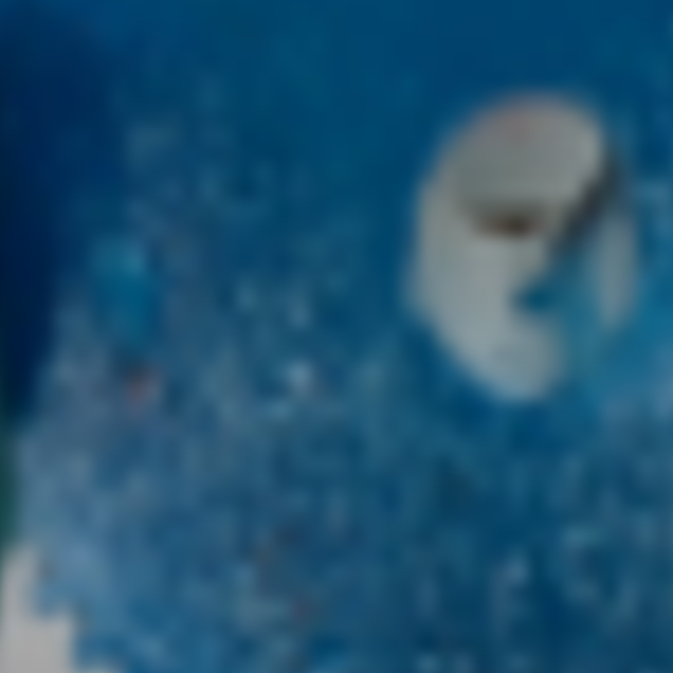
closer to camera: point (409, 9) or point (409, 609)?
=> point (409, 9)
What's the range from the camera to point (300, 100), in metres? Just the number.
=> 0.106
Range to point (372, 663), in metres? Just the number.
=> 0.125
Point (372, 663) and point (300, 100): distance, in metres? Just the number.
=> 0.053
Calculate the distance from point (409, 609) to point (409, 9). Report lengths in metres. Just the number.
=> 0.054
